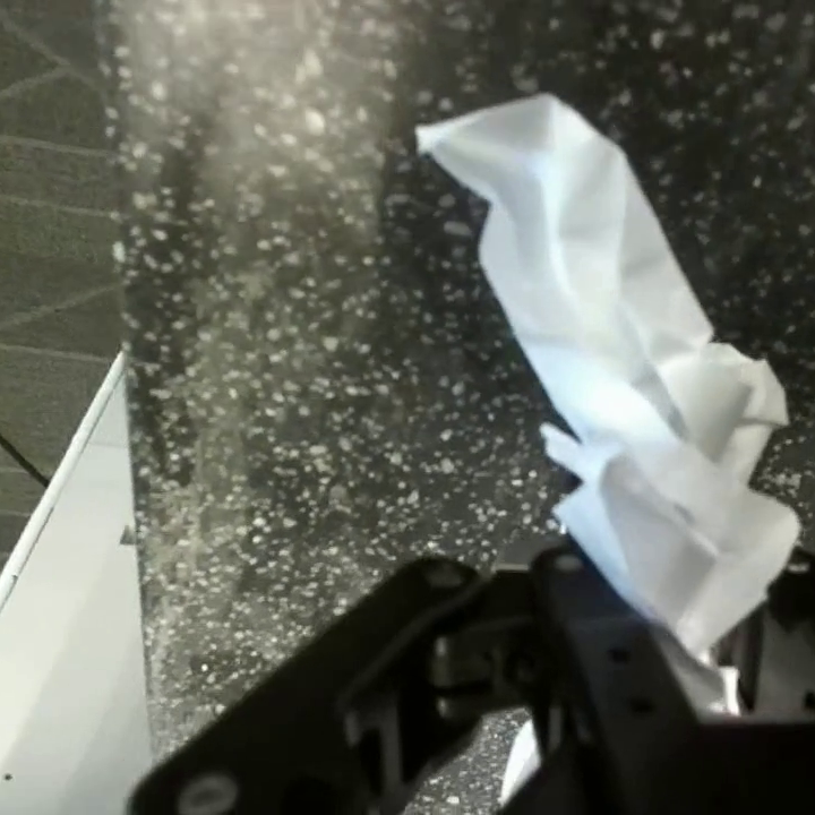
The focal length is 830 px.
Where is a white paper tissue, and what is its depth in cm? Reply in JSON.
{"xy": [670, 405], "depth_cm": 12.9}
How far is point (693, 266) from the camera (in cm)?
15.2
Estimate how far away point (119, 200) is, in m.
0.140
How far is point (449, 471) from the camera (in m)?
0.182
